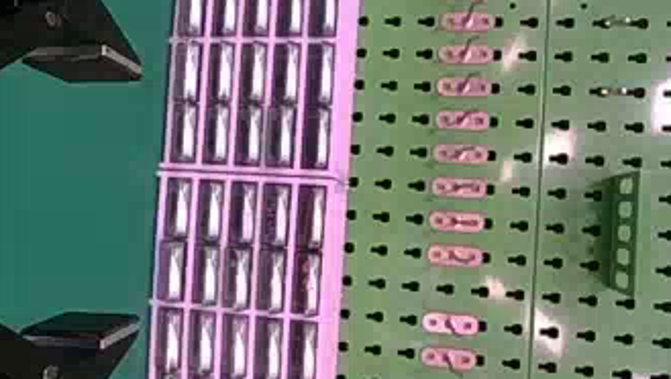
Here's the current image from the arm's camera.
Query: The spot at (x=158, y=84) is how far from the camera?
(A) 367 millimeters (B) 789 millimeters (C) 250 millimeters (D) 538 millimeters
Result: D
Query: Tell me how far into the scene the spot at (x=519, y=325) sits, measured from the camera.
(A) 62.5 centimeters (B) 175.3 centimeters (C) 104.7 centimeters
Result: A
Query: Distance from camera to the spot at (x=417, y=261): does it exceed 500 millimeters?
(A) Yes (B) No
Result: A
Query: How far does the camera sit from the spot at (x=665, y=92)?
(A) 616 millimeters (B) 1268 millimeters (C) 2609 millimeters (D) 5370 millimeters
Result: A
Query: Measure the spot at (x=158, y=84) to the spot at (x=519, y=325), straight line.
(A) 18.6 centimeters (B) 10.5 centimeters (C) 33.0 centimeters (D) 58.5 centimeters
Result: D
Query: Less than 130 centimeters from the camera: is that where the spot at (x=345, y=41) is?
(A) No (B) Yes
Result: B
